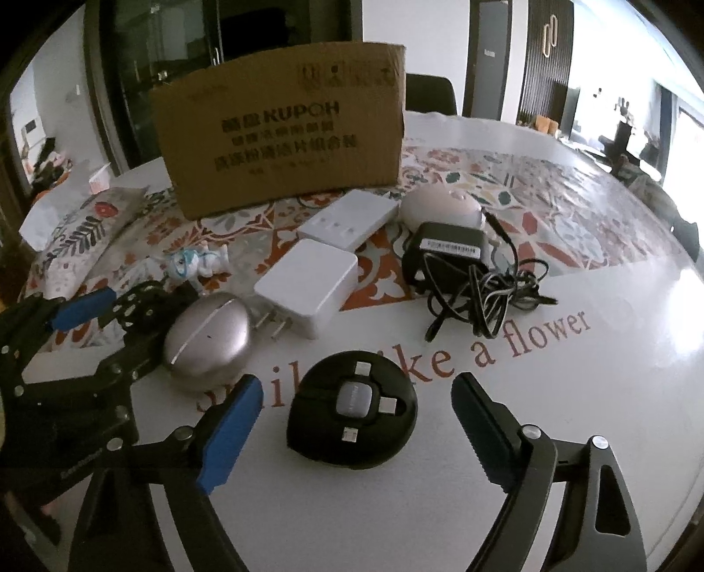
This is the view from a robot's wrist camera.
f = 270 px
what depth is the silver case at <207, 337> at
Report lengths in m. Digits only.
0.122
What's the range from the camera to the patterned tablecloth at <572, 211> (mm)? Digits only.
260
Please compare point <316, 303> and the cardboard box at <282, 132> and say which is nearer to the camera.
point <316, 303>
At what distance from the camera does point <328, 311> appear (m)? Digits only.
0.153
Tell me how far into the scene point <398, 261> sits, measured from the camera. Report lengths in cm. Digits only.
19.4
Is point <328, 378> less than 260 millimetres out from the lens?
yes
